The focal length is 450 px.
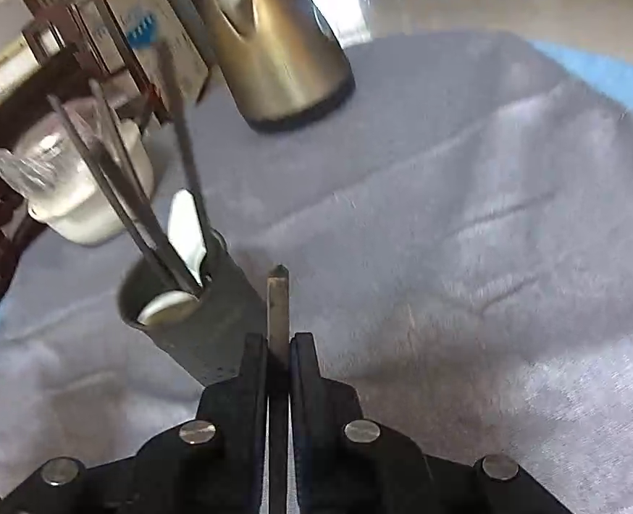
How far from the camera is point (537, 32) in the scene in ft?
5.543

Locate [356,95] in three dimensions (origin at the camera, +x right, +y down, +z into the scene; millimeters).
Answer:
(53, -203, 535)

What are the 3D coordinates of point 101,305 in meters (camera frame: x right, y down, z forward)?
(-0.230, 0.056, 0.437)

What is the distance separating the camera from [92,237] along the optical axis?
0.509 m

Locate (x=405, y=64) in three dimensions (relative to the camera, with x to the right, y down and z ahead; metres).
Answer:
(0.124, -0.254, 0.545)

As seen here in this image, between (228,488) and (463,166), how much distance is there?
35.9 centimetres

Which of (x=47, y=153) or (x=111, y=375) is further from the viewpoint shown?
(x=47, y=153)

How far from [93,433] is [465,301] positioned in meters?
0.314

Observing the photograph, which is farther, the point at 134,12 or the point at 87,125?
the point at 134,12

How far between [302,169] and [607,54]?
1.710m

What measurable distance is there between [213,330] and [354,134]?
30.2 centimetres

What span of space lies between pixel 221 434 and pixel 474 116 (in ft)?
1.388

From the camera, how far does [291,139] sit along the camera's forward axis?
1.701 ft

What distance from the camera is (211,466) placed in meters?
0.077

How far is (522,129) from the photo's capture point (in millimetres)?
377

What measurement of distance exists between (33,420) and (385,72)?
0.584 m

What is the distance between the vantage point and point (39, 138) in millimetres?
439

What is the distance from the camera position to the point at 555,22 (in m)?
1.698

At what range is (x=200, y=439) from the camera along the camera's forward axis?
77 mm

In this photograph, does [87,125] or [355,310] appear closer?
[355,310]

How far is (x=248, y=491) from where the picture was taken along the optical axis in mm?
73

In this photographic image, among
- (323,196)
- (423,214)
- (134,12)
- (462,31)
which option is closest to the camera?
(423,214)

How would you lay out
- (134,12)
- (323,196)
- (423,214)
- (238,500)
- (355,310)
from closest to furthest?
(238,500), (355,310), (423,214), (323,196), (134,12)
